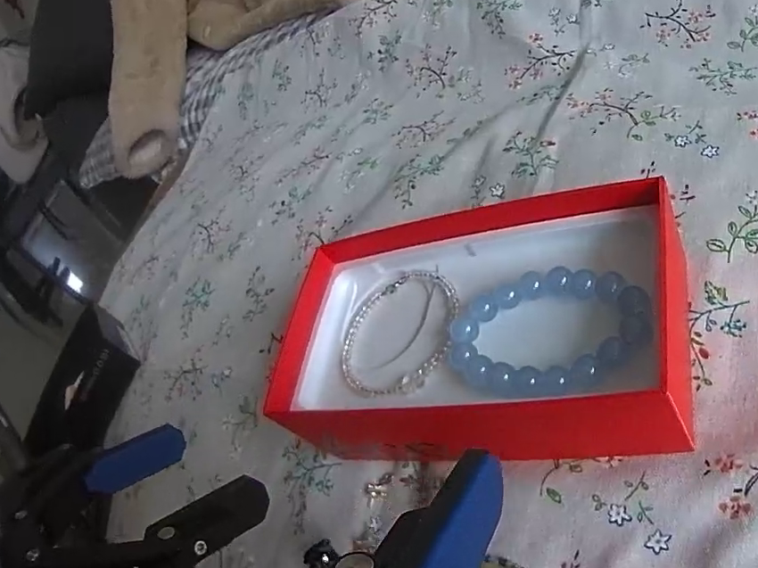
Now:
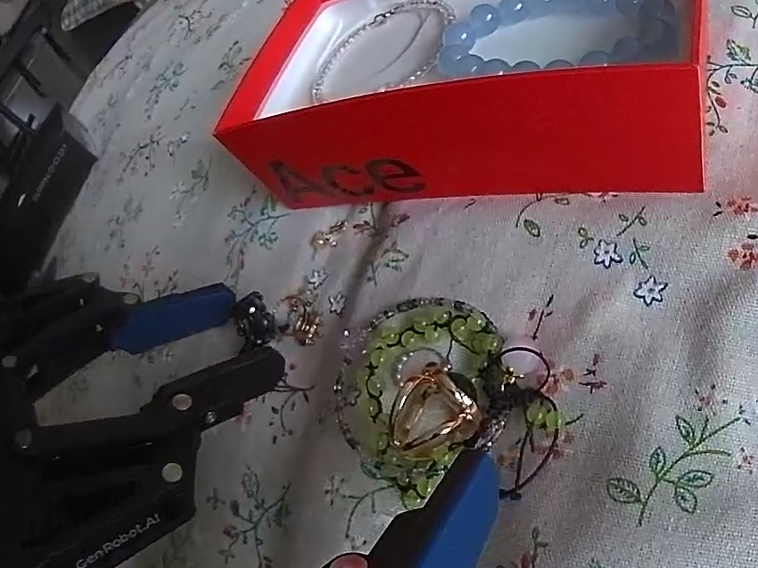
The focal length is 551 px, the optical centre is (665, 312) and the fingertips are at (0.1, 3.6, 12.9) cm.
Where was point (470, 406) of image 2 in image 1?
out of view
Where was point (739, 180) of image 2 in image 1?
[725, 435]
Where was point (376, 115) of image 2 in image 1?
[408, 420]
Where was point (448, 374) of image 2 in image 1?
out of view
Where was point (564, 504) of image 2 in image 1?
out of view
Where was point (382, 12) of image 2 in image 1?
[391, 282]
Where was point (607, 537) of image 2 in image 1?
out of view
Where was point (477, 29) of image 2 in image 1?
[478, 318]
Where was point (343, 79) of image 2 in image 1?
[368, 356]
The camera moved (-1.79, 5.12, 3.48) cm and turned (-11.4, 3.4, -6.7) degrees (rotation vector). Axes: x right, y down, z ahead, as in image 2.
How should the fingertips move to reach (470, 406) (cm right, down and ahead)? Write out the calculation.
Match in image 1: out of view, so can't triangulate
Depth by eye: about 14.9 cm
Right of the camera: about -5.6 cm
Down from the camera: about 2.7 cm
From the fingertips = (right, down, depth) - fingertips = (-5.6, 2.7, 14.9) - (0.1, 3.6, 12.9) = (-5.7, -0.9, 2.0) cm
Between the fingers? no
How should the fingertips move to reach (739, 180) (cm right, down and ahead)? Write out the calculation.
Match in image 1: (725, 435)
Lens distortion: small
With the camera's turn undone = (725, 435) rotated by (11.4, -3.4, 6.7) degrees = (683, 327)
Parallax in y = 327 - 180 = 147 px
Pixels from centre = 327 - 312 = 15 px
Depth = (focal length * move down - pixels from centre * move ahead) / parallax = (551 * 5.12 - 15 * 3.48) / 147 = (2821.12 - 52.2) / 147 = 2768.92 / 147 = 18.8 cm
Right of the camera = (x - centre x) * depth / focal length = (739 - 665) * 18.8 / 551 = 2.5 cm
Down from the camera = (y - centre y) * depth / focal length = (180 - 312) * 18.8 / 551 = -4.5 cm
From the fingertips = (right, down, depth) - fingertips = (2.5, -4.5, 18.8) - (0.1, 3.6, 12.9) = (2.4, -8.1, 5.9) cm
Between the fingers? no
